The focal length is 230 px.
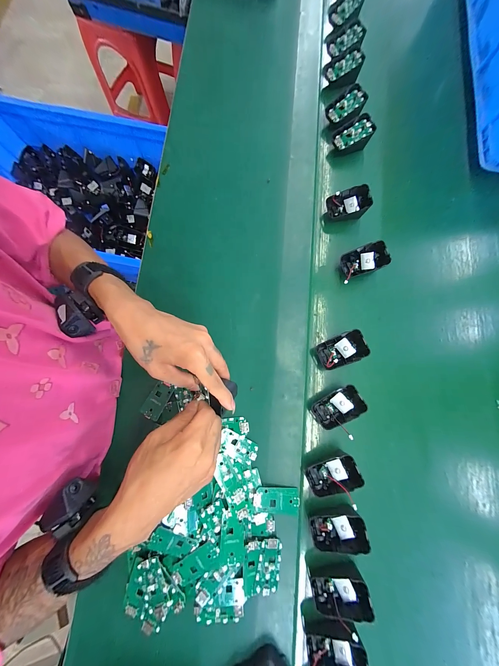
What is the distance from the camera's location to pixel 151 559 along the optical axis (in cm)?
29.6

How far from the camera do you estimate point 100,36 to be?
0.917 meters

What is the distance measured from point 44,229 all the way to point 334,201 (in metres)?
0.430

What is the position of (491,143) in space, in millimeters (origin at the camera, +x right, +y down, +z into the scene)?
(440, -345, 411)

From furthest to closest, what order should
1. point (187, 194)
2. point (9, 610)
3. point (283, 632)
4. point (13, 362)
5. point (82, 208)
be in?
point (82, 208) > point (187, 194) > point (283, 632) > point (9, 610) > point (13, 362)

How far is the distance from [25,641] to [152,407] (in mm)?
749

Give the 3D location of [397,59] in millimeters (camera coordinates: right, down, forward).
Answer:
(283, -521, 430)

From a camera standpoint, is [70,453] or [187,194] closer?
[70,453]

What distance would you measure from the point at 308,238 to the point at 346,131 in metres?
0.218

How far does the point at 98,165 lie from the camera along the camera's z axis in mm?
664

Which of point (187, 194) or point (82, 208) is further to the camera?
point (82, 208)

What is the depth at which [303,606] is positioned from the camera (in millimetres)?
314

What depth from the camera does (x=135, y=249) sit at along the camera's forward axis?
0.618 metres

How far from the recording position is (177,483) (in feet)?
0.715

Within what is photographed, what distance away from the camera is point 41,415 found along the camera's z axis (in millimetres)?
221

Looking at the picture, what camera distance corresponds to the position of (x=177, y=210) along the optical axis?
1.445ft

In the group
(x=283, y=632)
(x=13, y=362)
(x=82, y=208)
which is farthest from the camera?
(x=82, y=208)

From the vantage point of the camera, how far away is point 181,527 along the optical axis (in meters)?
0.295

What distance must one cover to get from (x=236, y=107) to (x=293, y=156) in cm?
17.0

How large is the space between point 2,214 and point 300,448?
0.446 m

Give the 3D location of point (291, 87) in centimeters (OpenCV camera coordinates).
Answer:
(8.5, -49.3, 45.4)

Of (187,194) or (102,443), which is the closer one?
(102,443)

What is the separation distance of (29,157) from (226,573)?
1.127 m
